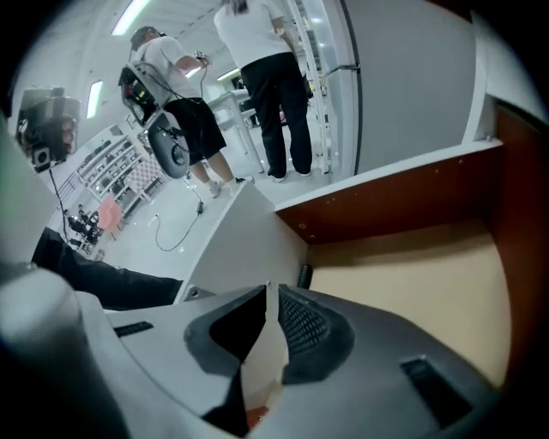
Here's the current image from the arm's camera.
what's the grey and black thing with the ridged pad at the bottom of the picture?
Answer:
a robot gripper
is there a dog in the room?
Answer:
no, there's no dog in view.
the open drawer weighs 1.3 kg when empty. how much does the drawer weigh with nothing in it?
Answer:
1.3 kg
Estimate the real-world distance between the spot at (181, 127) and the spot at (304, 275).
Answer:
about 976 millimetres
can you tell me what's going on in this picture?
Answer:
a gripper is held over an open drawer with a pale bottom, while two people stand in a bright white room behind it.
